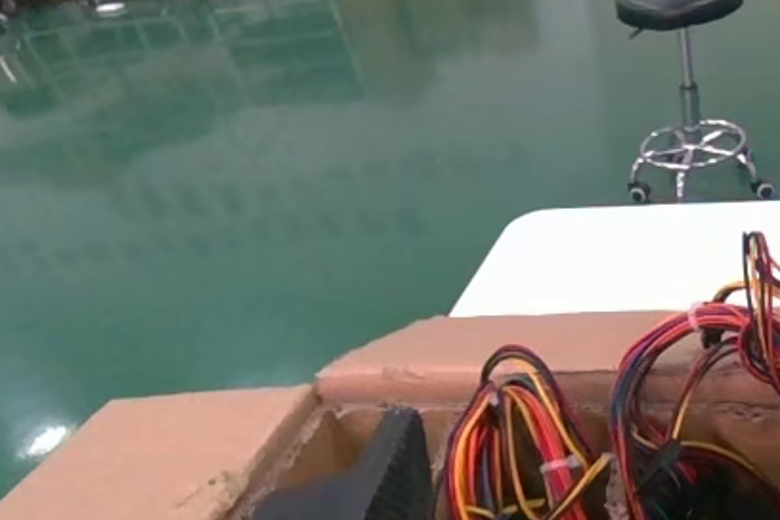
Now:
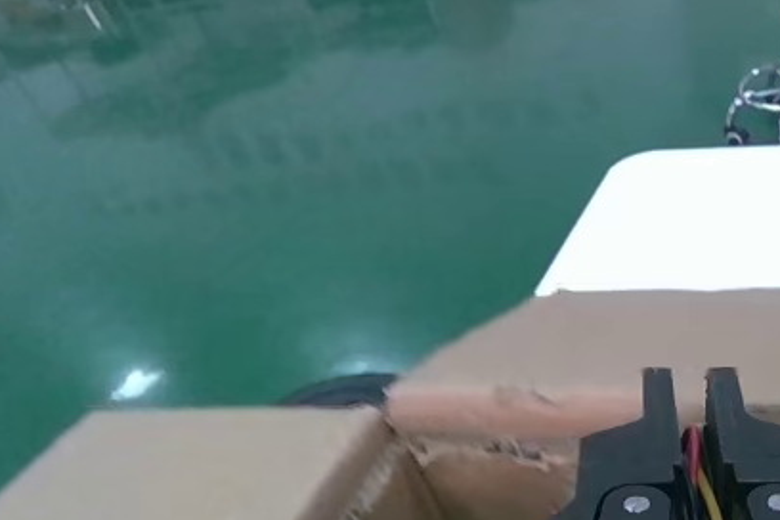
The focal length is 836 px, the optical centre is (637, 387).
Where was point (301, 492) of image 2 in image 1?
[264, 431]
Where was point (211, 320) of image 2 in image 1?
[136, 365]
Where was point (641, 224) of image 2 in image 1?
[528, 271]
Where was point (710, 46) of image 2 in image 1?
[617, 107]
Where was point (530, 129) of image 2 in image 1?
[449, 182]
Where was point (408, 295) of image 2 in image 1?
[331, 339]
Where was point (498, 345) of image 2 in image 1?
[388, 346]
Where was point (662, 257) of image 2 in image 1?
[544, 297]
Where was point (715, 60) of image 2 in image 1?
[622, 119]
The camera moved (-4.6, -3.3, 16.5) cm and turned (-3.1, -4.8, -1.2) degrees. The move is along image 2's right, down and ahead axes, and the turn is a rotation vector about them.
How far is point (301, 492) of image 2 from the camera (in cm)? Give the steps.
Same point in image 1: (264, 431)
Lens distortion: small
Corrected for the turn = (264, 431) rotated by (3.1, 4.8, 1.2) degrees = (345, 378)
Shift in y = 378 − 492 = -114 px
Pixels from centre = 378 − 387 = -9 px
Depth = (focal length × move down − pixels from centre × move ahead) ÷ shift = (836 × (-3.3) − (-9) × 16.5) ÷ (-114) = (-2758.8 − (-148.5)) ÷ (-114) = -2610.3 ÷ (-114) = 22.9 cm
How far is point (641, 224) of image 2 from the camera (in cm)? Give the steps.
Same point in image 1: (528, 271)
Lens distortion: small
Corrected for the turn = (528, 271) rotated by (3.1, 4.8, 1.2) degrees = (601, 224)
Shift in x = 601 − 641 = -40 px
Pixels from centre = 601 − 637 = -36 px
Depth = (focal length × move right − pixels from centre × move ahead) ÷ shift = (836 × (-4.6) − (-36) × 16.5) ÷ (-40) = (-3845.6 − (-594)) ÷ (-40) = -3251.6 ÷ (-40) = 81.3 cm
